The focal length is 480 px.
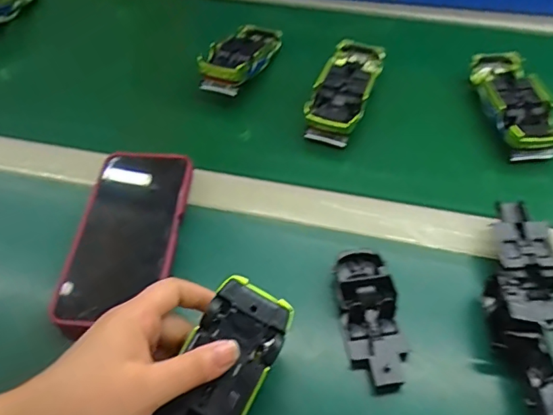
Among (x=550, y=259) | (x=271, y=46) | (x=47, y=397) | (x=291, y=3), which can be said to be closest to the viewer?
(x=47, y=397)

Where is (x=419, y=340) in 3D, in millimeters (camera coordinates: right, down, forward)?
(104, 97, 351)

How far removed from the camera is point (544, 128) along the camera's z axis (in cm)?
45.7

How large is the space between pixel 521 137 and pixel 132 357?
1.225 ft

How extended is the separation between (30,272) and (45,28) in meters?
0.317

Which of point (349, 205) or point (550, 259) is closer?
point (550, 259)

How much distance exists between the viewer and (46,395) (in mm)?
249

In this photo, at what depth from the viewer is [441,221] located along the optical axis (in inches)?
16.10

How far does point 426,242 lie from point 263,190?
0.482 feet

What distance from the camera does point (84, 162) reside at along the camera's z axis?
0.444 m

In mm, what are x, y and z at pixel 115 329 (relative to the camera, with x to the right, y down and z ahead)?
(-91, 69, 273)

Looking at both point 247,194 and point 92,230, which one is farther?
point 247,194

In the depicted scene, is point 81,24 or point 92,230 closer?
point 92,230

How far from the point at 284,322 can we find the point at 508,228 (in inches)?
7.76

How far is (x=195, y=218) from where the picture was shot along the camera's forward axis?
0.418m

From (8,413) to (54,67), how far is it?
595 millimetres

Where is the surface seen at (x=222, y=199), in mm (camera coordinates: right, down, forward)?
(-49, -7, 434)

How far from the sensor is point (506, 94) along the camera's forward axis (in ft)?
1.534

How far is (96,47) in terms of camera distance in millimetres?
743

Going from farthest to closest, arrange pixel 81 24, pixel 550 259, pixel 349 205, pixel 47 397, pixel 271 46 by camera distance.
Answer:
pixel 81 24 > pixel 271 46 > pixel 349 205 > pixel 550 259 > pixel 47 397

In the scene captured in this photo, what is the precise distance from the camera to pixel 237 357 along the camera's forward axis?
0.935ft

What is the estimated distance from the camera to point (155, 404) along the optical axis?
0.264m

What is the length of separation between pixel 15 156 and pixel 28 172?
0.021 m
